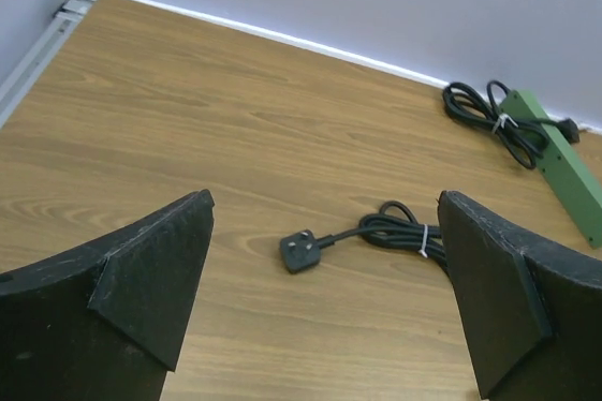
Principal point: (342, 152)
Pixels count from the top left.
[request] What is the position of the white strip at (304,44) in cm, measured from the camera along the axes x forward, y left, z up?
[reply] (61.5, 5.6, 15.9)
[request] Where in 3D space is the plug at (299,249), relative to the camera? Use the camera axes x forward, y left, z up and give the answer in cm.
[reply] (40.2, 4.0, -9.2)
